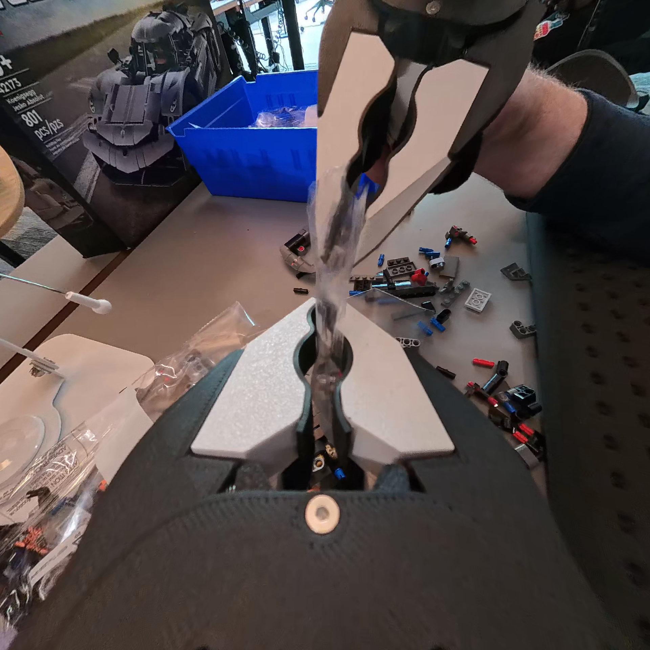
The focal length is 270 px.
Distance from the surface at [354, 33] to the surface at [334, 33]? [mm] About 9 mm.
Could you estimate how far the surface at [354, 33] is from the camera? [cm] About 12 cm.
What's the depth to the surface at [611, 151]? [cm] About 21 cm.
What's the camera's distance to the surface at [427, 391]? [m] About 0.08 m.
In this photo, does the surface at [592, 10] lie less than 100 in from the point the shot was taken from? Yes.
